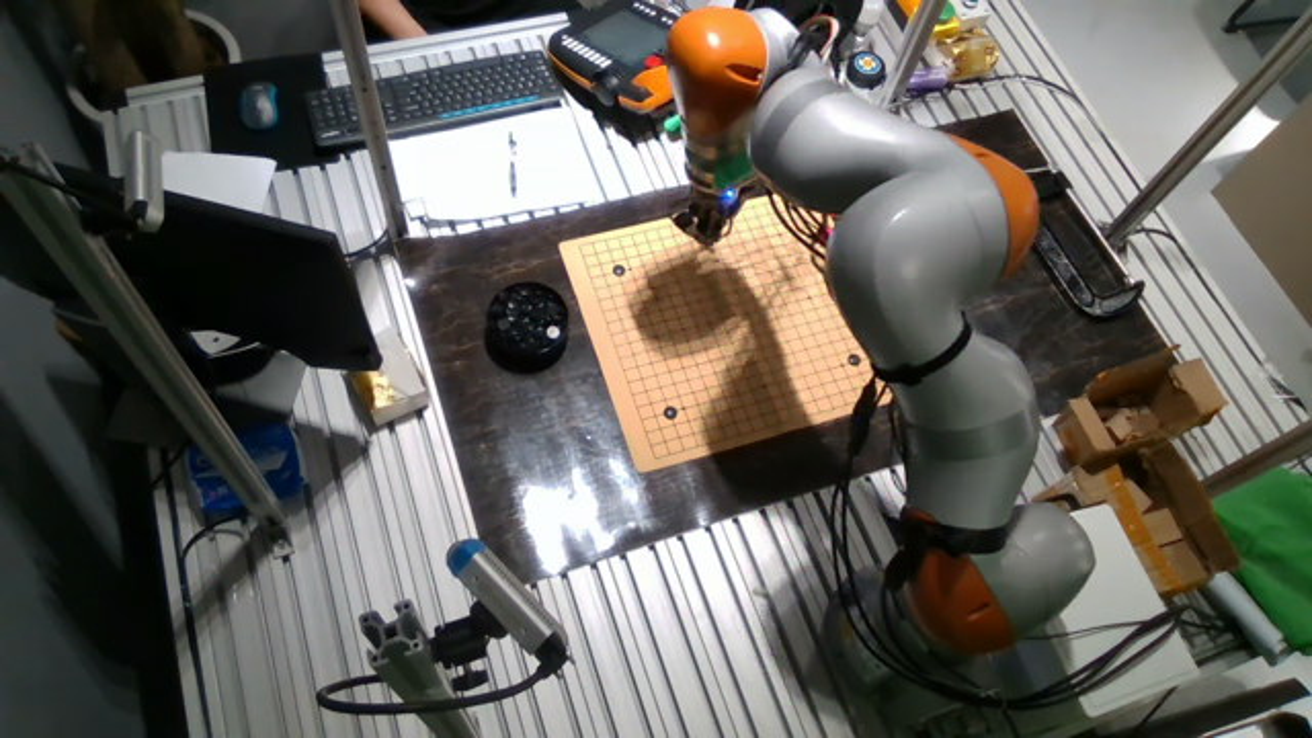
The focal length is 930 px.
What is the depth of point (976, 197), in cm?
85.8
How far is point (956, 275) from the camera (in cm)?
85.7
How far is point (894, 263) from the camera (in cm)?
84.5
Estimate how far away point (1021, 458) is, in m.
0.93
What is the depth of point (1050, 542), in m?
0.99
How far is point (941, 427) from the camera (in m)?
0.92
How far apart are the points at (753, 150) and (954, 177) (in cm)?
25.1
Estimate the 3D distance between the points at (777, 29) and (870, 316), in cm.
45.2
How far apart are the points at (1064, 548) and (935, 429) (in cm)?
21.1
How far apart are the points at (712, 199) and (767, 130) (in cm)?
33.3
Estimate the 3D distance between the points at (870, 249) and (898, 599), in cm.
39.3
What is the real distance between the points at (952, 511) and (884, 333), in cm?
20.5
